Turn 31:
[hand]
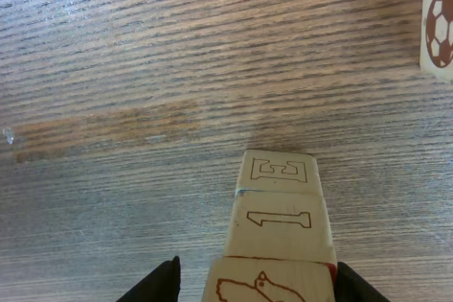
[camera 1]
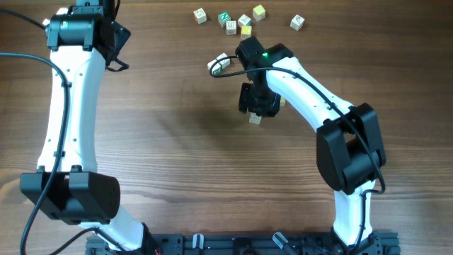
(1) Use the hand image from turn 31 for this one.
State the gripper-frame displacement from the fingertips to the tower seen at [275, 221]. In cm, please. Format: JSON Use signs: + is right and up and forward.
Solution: {"right_cm": 0.6, "up_cm": 1.8, "forward_cm": 0.4}
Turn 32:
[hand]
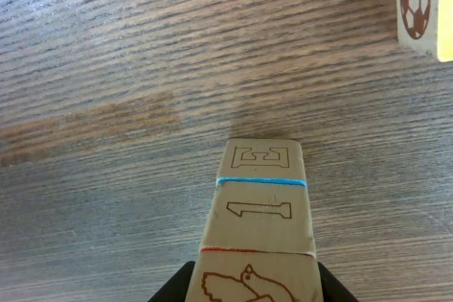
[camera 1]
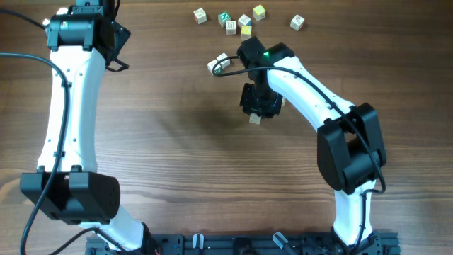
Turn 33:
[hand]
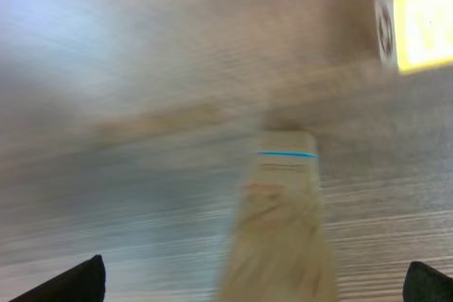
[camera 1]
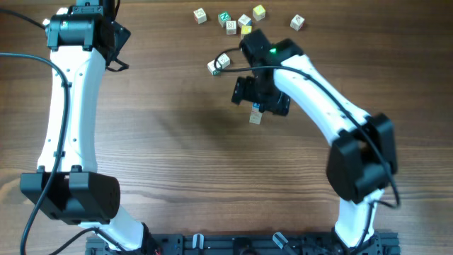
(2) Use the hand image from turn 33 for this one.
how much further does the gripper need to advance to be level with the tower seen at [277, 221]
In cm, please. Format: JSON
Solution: {"value_cm": 0.9}
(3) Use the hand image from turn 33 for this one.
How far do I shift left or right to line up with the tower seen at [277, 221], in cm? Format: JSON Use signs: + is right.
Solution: {"right_cm": 0.7}
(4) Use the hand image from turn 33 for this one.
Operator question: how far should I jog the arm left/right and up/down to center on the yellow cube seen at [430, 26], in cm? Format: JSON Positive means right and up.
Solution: {"right_cm": 6.5, "up_cm": 7.0}
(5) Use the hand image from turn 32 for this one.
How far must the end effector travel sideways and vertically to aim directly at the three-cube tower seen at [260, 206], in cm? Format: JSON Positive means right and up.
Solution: {"right_cm": 0.2, "up_cm": 2.0}
